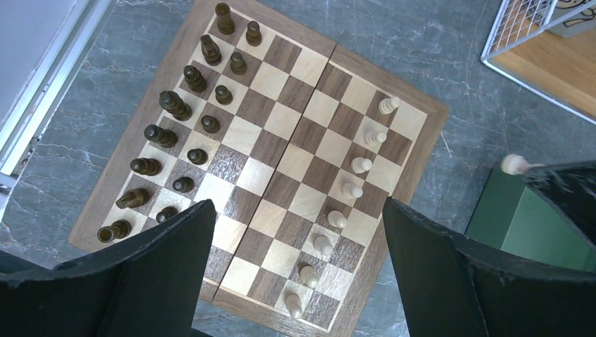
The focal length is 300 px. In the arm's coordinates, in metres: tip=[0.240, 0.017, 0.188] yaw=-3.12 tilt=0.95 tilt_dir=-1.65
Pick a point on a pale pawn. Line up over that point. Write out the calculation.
Pale pawn: pixel (390, 103)
Going straight down, the gripper lands at: (277, 198)
Gap right in the picture ≈ 0.108 m
Gap up in the picture ≈ 0.093 m
Picture right, in the arm's axes = (cos(yaw), sin(yaw)) = (cos(-3.12), sin(-3.12)) = (-1.000, -0.022)
Picture up, in the arm's axes = (-sin(yaw), cos(yaw)) = (0.022, -1.000)
Move = gap right × picture right + gap up × picture up = 0.108 × (-1.000, -0.022) + 0.093 × (0.022, -1.000) = (-0.106, -0.095) m
New position = tip + move = (0.240, 0.017) + (-0.106, -0.095) = (0.134, -0.078) m
Length of the move = √((-0.106)² + (-0.095)²) = 0.142 m
Lined up before moving (within 0.02 m)? 0.142 ≥ 0.02, so no
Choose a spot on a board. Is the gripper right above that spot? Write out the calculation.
Board: pixel (299, 117)
Going straight down, the gripper lands at: (277, 198)
Gap right in the picture ≈ 0.021 m
Gap up in the picture ≈ 0.081 m
Picture right, in the arm's axes = (cos(yaw), sin(yaw)) = (cos(-3.12), sin(-3.12)) = (-1.000, -0.022)
Picture up, in the arm's axes = (-sin(yaw), cos(yaw)) = (0.022, -1.000)
Move = gap right × picture right + gap up × picture up = 0.021 × (-1.000, -0.022) + 0.081 × (0.022, -1.000) = (-0.019, -0.081) m
New position = tip + move = (0.240, 0.017) + (-0.019, -0.081) = (0.221, -0.064) m
Length of the move = √((-0.019)² + (-0.081)²) = 0.083 m
Lined up (within 0.02 m)? 0.083 ≥ 0.02, so no
